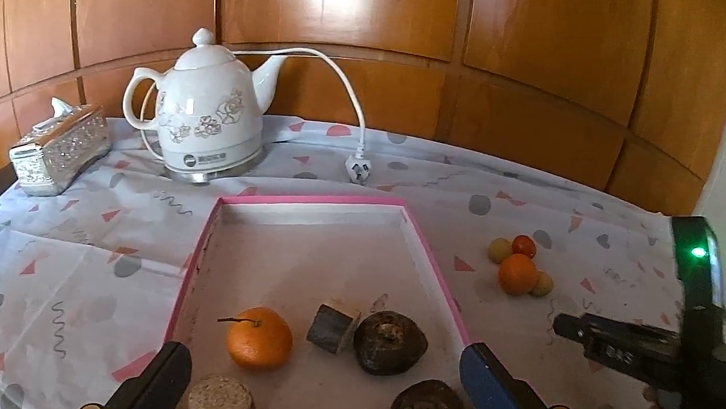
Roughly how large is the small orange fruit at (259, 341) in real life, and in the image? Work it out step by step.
Real size ≈ 3.8 cm
Edges: (249, 309), (268, 369)
Size in pixels = √((268 - 249)² + (369 - 309)²) = 63 px
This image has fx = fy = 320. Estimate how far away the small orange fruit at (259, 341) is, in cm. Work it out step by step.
Depth = focal length × real size / size in pixels = 320 × 3.8 / 63 = 19.3 cm
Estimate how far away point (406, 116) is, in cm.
47.7
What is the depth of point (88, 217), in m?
0.326
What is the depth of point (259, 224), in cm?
31.4
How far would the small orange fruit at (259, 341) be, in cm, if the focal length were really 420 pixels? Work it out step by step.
Depth = focal length × real size / size in pixels = 420 × 3.8 / 63 = 25.3 cm
